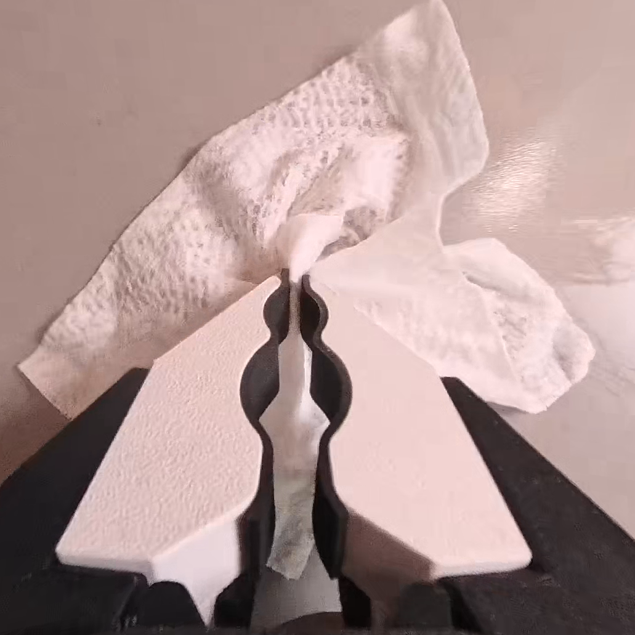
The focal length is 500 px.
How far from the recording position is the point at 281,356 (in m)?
0.147

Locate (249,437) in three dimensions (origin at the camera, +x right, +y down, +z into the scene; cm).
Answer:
(-1.2, 2.0, 8.0)

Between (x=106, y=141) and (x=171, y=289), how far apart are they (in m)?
0.054

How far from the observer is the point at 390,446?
0.263 feet

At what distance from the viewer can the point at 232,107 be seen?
0.523 ft

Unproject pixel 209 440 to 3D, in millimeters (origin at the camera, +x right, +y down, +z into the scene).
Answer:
(-18, 20, 80)

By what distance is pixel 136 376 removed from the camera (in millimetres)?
93

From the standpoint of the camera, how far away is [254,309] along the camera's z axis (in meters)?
0.114

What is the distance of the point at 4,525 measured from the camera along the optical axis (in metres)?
0.065

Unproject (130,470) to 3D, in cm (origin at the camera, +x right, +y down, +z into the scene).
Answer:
(-2.9, 2.3, 7.4)

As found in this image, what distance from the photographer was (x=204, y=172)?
155mm

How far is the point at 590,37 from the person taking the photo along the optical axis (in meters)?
0.159

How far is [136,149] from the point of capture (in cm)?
15.9

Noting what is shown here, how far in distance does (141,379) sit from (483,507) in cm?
6.3
